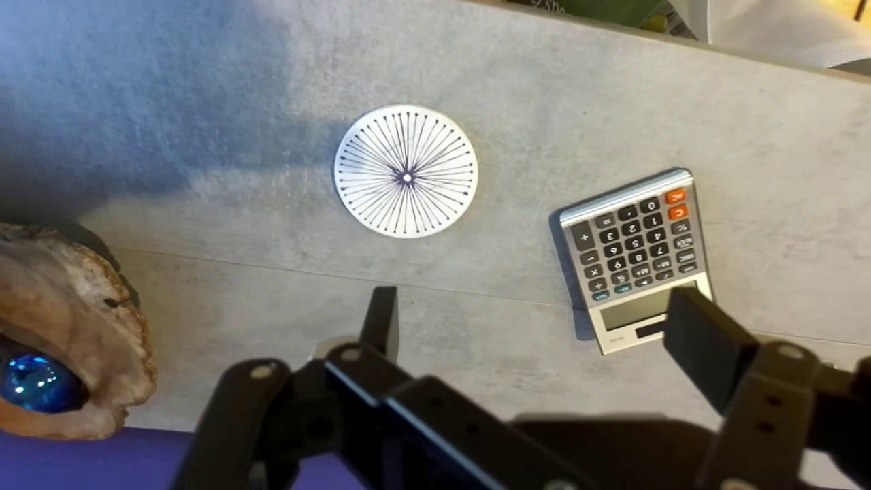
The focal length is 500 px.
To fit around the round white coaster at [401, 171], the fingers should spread 10.3 cm.
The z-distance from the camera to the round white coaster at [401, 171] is 36.2 cm.
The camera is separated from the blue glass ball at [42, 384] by 42.1 cm.
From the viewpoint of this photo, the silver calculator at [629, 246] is 39.2 cm away.
